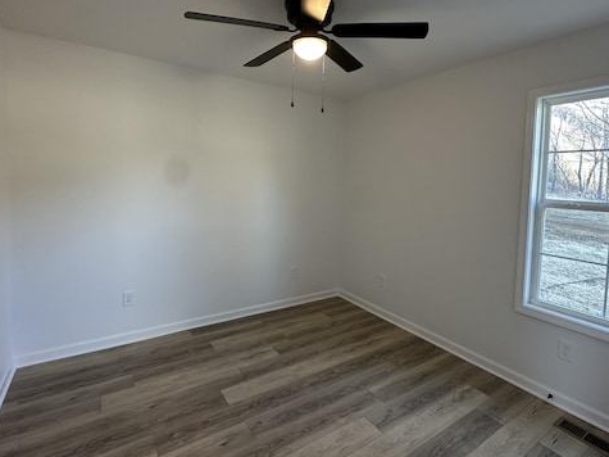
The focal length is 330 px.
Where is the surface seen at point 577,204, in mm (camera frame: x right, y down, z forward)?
(1773, -158, 1962)

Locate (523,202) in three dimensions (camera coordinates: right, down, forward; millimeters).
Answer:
(1564, -193, 2184)

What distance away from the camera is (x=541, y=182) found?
214 centimetres

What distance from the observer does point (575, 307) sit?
204 cm

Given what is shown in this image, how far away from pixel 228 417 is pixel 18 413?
1245 millimetres

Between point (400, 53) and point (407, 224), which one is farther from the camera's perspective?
point (407, 224)

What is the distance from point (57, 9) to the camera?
6.52 ft

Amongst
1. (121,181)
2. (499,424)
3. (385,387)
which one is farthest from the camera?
(121,181)

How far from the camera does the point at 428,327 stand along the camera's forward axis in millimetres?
3022

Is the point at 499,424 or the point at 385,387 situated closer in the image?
the point at 499,424

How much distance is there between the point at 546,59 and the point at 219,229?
3.00 m

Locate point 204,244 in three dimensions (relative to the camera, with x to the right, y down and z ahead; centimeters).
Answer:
(-93, 13, 326)

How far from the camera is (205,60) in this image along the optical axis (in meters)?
2.74

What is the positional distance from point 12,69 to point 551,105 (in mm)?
3752

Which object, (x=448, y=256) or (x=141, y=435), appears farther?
(x=448, y=256)

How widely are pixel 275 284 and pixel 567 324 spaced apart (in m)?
2.61

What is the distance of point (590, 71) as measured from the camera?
1.76m

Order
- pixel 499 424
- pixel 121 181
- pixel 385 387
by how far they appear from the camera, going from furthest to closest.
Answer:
pixel 121 181, pixel 385 387, pixel 499 424

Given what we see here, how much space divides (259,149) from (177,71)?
101 centimetres

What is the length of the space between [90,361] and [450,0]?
347cm

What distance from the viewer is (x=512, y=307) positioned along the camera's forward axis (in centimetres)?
233

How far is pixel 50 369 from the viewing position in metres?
2.67

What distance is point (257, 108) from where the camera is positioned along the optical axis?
3313mm
